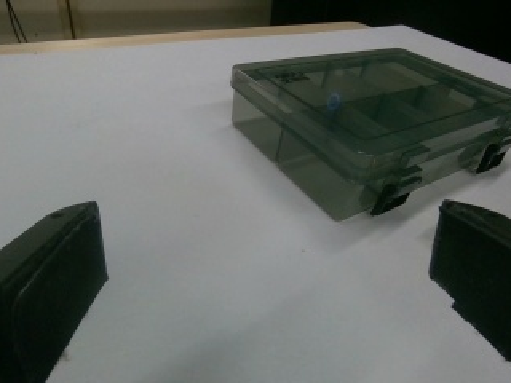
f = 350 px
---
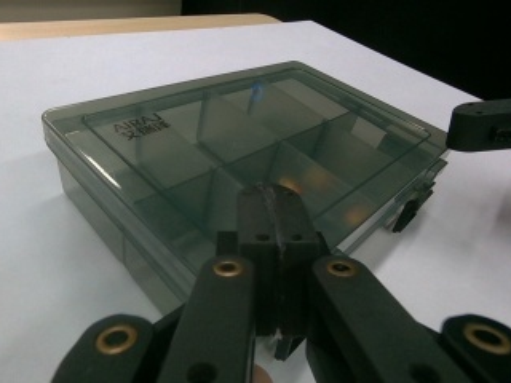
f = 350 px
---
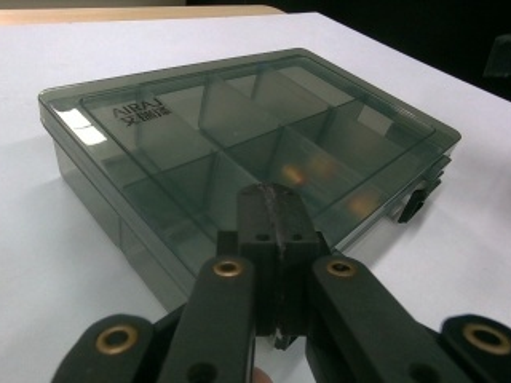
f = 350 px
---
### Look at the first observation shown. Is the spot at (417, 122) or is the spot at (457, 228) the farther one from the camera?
That's the spot at (417, 122).

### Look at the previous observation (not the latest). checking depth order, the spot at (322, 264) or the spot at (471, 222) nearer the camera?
The spot at (322, 264).

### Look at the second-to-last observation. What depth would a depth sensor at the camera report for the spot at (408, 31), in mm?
Approximately 886 millimetres.

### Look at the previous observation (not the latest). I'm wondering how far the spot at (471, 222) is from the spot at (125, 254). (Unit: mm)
234 millimetres or so.

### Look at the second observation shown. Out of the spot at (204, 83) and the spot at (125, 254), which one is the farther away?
The spot at (204, 83), I'd say.

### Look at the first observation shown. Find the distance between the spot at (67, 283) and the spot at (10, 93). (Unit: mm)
Around 270 millimetres.

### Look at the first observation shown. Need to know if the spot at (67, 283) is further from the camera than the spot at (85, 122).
No

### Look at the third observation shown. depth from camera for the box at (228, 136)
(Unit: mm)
Its depth is about 169 millimetres.

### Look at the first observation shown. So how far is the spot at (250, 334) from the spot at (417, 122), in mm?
The distance is about 189 millimetres.

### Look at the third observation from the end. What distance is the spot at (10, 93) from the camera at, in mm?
Looks like 266 millimetres.

